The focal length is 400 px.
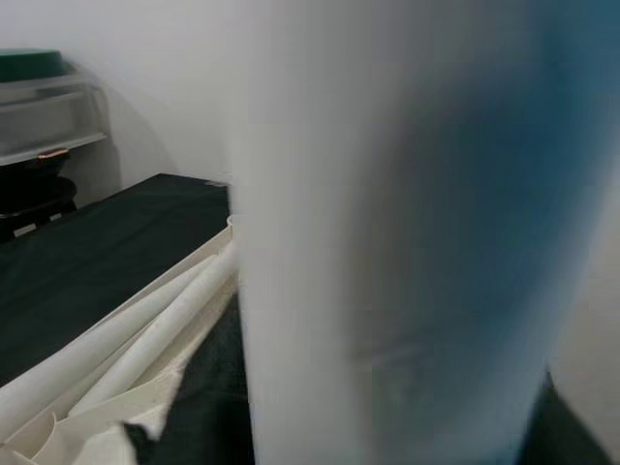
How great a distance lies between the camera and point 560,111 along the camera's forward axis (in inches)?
2.43

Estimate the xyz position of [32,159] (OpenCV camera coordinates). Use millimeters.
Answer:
(-618, -160, 844)

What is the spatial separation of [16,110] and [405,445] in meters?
0.986

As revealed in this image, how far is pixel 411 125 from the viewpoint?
0.052m

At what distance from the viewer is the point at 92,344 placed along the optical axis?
412 millimetres

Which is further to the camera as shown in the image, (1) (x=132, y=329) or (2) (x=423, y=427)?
(1) (x=132, y=329)

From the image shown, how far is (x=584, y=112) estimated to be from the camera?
7.4 cm

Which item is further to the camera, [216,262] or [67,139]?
[67,139]

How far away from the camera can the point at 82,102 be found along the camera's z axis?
2.980ft

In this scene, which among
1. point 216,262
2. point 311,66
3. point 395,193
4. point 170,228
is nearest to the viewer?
point 395,193

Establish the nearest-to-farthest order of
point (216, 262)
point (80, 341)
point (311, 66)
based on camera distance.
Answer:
1. point (311, 66)
2. point (80, 341)
3. point (216, 262)

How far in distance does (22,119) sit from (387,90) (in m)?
0.991

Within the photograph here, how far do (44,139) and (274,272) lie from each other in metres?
1.022

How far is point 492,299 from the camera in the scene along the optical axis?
5.9 cm

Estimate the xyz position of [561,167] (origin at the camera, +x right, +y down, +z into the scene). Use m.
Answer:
(0.044, -0.012, 0.071)

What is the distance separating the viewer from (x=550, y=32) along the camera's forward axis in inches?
2.18

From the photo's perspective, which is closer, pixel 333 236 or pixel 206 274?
pixel 333 236

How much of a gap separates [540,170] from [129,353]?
0.440 meters

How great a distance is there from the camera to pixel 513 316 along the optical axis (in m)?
0.062

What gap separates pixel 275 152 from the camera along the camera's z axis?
96 mm

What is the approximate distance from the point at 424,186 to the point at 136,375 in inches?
16.50

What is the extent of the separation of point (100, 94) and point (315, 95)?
42.10 inches

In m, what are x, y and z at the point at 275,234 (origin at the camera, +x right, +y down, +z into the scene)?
(-0.007, 0.000, 0.062)
